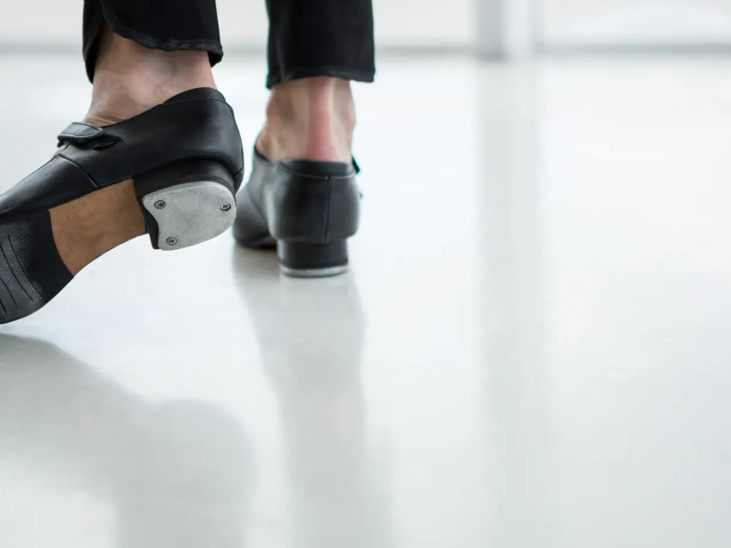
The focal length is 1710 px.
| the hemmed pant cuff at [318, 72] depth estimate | 1180 mm |
